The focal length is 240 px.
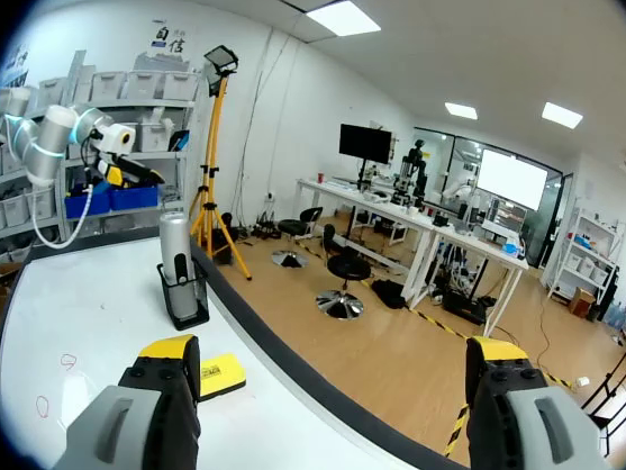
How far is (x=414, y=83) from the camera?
311.8cm

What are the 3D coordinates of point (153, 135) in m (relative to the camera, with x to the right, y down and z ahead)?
(-1.275, -0.776, 1.438)

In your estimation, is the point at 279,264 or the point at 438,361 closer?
the point at 438,361

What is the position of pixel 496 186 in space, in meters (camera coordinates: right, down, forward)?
(1.499, -0.415, 1.497)

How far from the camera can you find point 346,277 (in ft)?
5.023

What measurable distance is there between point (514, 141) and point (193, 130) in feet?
19.555

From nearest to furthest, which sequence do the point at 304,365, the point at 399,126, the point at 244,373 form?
the point at 244,373
the point at 304,365
the point at 399,126

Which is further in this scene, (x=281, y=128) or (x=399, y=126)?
(x=399, y=126)

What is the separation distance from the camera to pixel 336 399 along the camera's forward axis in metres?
0.283

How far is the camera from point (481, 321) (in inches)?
64.31

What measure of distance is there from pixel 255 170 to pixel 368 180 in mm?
1519

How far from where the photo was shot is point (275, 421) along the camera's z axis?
0.768 feet

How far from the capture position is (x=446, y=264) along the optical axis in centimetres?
250.9

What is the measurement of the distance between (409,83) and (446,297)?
3450 mm

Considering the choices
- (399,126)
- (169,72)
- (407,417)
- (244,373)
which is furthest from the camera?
(399,126)

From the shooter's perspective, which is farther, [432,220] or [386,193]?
[386,193]

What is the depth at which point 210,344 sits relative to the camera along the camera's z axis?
0.339 m

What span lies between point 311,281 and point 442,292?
52.43 inches

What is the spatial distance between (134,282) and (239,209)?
247.2 centimetres

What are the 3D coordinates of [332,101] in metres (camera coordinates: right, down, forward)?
(0.255, -2.027, 3.196)

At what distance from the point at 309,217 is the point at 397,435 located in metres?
1.845

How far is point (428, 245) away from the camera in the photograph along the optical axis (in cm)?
176.5

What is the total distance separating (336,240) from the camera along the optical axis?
2.780 meters
